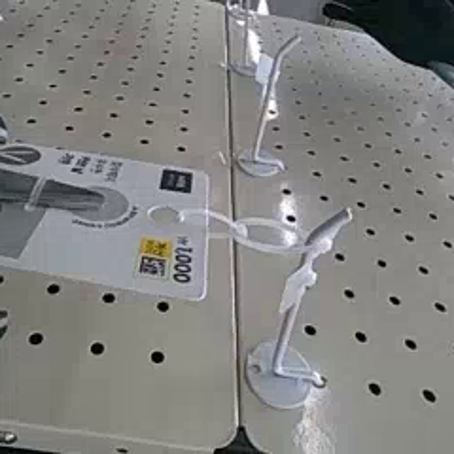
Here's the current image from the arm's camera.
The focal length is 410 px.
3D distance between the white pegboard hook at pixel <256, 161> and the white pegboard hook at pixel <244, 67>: 17.6 cm.
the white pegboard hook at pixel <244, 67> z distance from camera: 44.5 cm.
